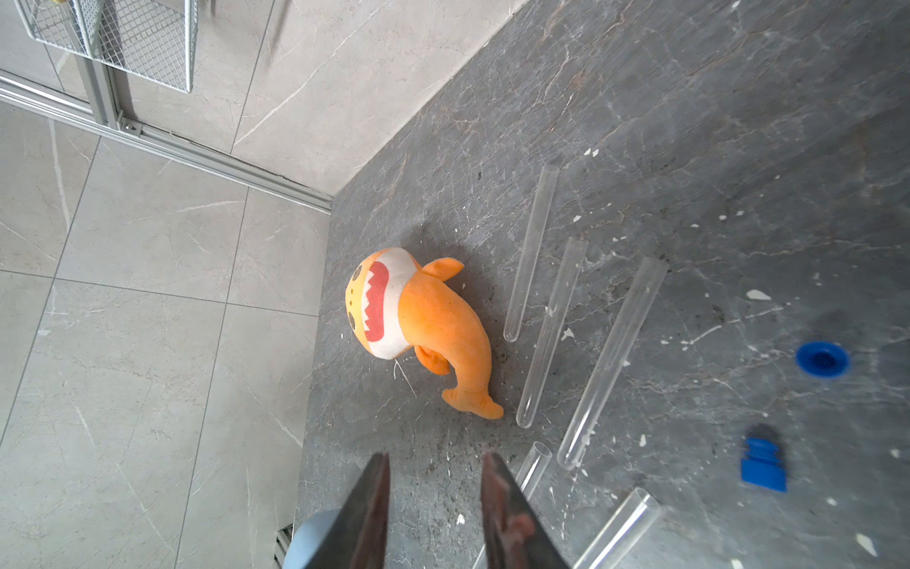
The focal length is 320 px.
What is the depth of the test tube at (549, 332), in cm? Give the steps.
Physical size ≈ 15.3 cm
Opposite edges: (520, 426), (578, 239)
Apparent size = √((578 - 520)² + (426 - 239)²) = 196 px
Distance = focal length × physical size / apparent size = 320 × 15.3 / 196 = 25.0 cm
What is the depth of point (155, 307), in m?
0.604
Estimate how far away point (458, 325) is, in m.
0.295
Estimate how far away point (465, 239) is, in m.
0.369
